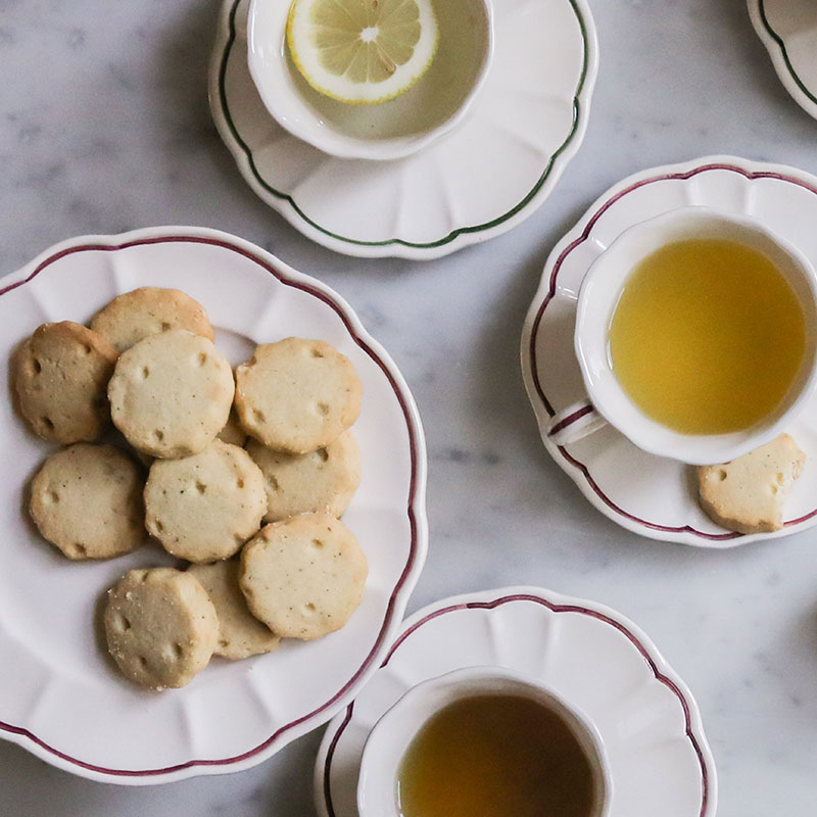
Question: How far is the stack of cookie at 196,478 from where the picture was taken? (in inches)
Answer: 22.3 inches

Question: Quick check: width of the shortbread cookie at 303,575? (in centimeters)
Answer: 4.7 centimeters

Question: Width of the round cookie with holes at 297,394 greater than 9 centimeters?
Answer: No

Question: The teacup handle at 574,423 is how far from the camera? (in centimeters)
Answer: 57.0 centimeters

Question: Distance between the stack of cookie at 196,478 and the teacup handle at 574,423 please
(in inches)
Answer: 5.6 inches

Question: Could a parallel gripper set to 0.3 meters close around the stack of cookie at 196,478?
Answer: Yes

